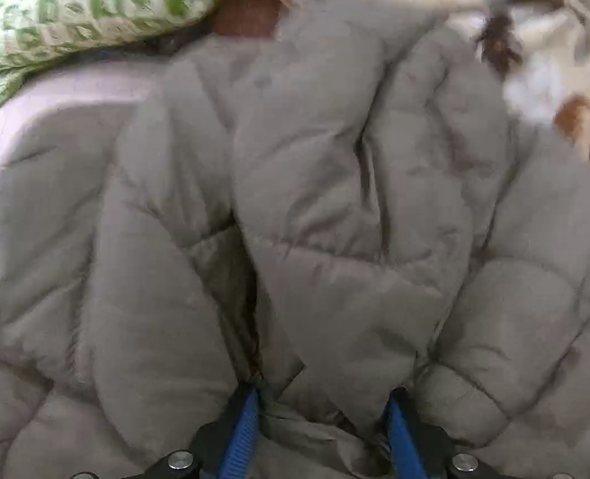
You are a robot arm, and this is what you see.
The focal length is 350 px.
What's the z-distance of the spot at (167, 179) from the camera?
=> Estimated at 0.120 meters.
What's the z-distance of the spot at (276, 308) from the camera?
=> Estimated at 0.105 meters.
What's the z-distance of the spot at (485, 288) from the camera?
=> Estimated at 0.120 meters.
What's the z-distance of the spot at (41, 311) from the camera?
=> Estimated at 0.101 meters.
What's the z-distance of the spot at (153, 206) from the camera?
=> Estimated at 0.118 meters.
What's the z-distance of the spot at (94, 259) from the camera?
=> Estimated at 0.111 meters.
